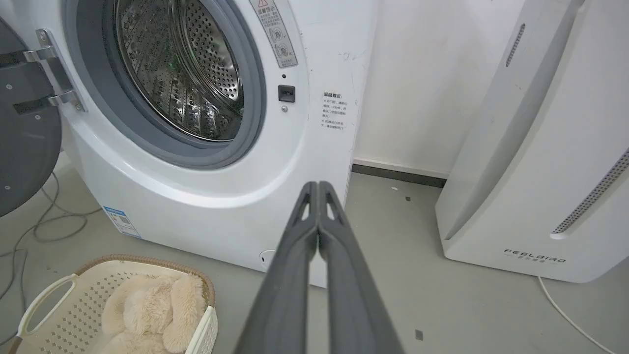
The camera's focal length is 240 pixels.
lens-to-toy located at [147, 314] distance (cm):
40.6
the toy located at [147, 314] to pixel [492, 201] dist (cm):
70.4
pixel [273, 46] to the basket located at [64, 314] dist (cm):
60.6
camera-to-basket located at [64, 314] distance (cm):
42.4
